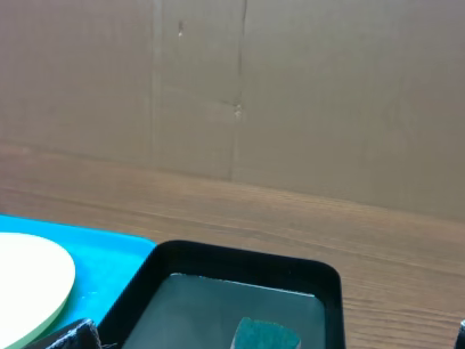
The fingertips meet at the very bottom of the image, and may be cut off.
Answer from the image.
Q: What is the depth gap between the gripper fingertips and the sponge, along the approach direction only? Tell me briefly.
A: Roughly 14.7 centimetres.
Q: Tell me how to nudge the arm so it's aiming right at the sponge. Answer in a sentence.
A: It needs 0.7 centimetres left and 15.0 centimetres down.
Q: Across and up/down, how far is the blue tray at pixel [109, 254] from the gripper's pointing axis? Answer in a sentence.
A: You'd move 18.7 centimetres left and 15.3 centimetres down.
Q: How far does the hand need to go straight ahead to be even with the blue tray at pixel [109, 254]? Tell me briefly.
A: 28.1 centimetres from the fingertips.
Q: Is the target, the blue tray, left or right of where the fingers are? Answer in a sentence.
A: That's left.
